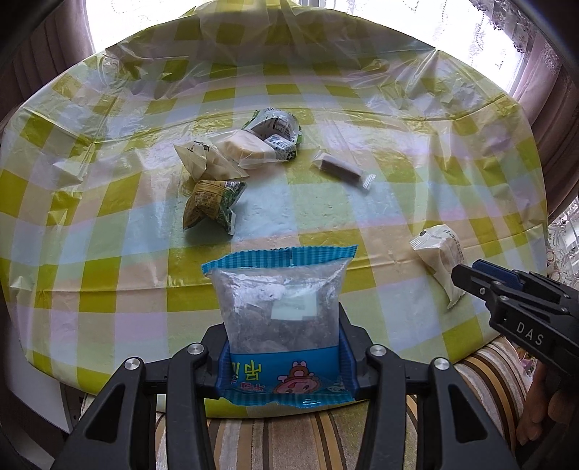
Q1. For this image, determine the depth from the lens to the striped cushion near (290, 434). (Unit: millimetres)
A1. 111 millimetres

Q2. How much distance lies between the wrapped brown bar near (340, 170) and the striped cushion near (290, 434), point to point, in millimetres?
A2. 235 millimetres

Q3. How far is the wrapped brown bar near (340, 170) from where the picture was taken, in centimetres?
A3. 21.4 centimetres

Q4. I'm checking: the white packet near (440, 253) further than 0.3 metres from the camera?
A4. no

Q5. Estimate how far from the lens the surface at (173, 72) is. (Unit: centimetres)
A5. 30.3 centimetres

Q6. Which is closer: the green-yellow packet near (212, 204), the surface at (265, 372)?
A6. the surface at (265, 372)

